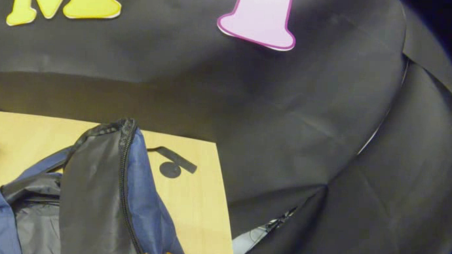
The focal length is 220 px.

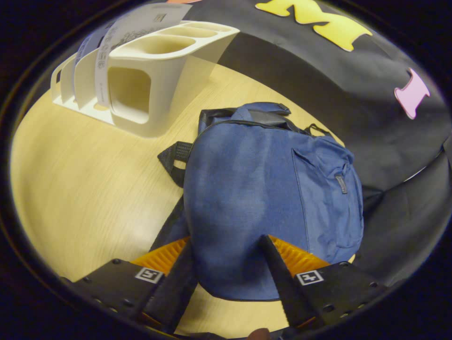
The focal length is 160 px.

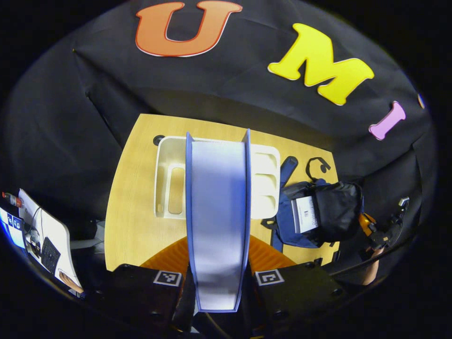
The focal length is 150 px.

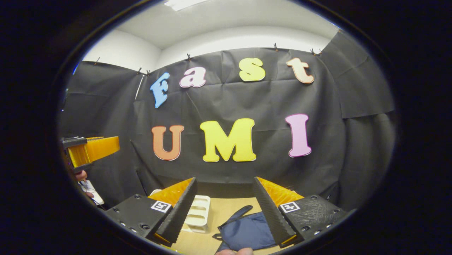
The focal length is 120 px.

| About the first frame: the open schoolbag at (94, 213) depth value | 13 cm. |
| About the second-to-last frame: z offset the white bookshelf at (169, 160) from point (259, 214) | 7 cm. |
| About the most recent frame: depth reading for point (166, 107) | 83 cm. |
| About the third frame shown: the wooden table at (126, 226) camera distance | 38 cm. |
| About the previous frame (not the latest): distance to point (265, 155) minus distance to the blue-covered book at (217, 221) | 33 cm. |
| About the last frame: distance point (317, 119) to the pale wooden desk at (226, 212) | 94 cm. |
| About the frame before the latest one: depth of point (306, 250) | 52 cm. |
